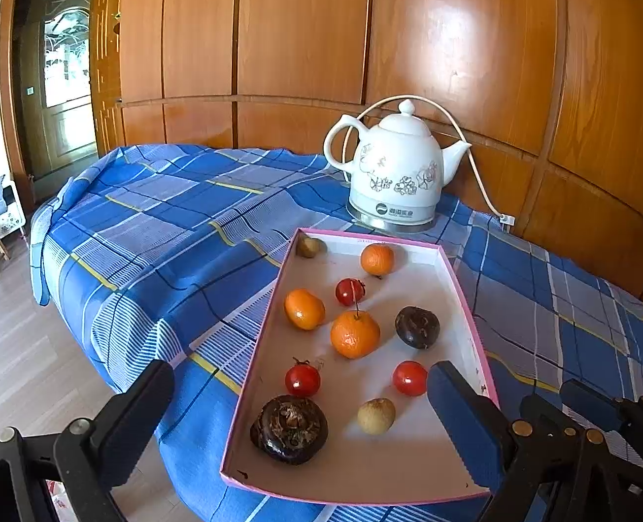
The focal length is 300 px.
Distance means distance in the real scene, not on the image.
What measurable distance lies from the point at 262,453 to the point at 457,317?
0.738 feet

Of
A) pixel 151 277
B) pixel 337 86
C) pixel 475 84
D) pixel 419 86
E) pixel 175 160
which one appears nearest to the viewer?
pixel 151 277

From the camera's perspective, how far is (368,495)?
152mm

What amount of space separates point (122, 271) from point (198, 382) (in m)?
0.204

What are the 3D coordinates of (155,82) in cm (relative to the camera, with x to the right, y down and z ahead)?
(-59.2, -66.9, 85.0)

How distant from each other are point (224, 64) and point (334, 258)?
2.283ft

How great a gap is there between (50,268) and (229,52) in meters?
0.698

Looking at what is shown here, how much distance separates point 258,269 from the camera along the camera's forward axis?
1.136 ft

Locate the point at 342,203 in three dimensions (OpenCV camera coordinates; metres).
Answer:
(0.037, -0.101, 0.528)

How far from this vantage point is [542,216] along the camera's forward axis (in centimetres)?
49.3

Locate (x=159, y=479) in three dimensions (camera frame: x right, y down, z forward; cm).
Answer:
(-41.4, 57.1, 55.3)

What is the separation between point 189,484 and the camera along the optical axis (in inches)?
6.47

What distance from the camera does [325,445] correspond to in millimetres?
182

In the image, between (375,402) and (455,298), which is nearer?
(375,402)

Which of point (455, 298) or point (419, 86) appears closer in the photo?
point (455, 298)

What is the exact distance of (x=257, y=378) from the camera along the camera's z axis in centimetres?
21.7

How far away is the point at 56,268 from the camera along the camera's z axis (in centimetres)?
34.4

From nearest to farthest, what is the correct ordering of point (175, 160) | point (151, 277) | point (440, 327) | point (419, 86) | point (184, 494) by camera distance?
point (184, 494), point (440, 327), point (151, 277), point (419, 86), point (175, 160)

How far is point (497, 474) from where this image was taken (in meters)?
0.053

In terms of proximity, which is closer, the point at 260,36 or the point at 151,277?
the point at 151,277

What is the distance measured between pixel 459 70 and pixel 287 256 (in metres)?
0.490

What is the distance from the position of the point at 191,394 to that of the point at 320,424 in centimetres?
10.8

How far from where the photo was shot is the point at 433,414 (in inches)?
8.09
